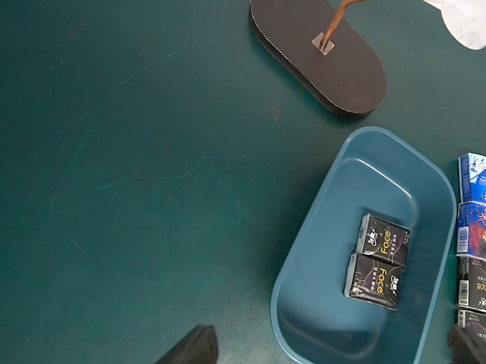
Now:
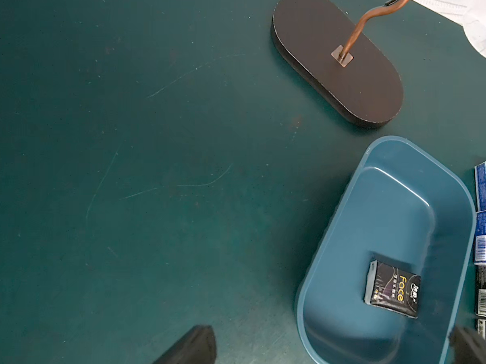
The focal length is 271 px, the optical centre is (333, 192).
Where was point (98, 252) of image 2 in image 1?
[63, 248]
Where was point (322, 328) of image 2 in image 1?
[299, 321]
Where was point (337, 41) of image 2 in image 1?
[318, 28]
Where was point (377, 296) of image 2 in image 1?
[356, 289]
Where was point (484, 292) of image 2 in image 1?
[465, 283]
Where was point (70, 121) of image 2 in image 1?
[30, 110]
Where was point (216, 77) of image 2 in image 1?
[190, 65]
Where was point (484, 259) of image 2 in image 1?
[466, 250]
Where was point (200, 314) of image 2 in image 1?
[173, 310]
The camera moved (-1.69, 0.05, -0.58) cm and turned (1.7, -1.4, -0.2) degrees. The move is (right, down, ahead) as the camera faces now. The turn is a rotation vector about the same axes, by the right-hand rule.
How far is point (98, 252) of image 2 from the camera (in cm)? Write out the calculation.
Match in image 1: (63, 248)
Lens distortion: small
With the camera's turn undone = (63, 248) rotated by (-1.7, 1.4, 0.2) degrees = (74, 254)
Shift in x = 74 - 98 = -24 px
Pixels from centre = 74 - 333 = -259 px
Depth = (focal length * move right - pixels from centre * move ahead) / shift = (271 * (-1.69) - (-259) * (-0.58)) / (-24) = (-457.99 - 150.22) / (-24) = -608.21 / (-24) = 25.3 cm
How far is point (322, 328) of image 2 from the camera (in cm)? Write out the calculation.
Match in image 1: (299, 321)
Lens distortion: small, but non-square pixels can throw off triangulation
Depth ≈ 30.1 cm
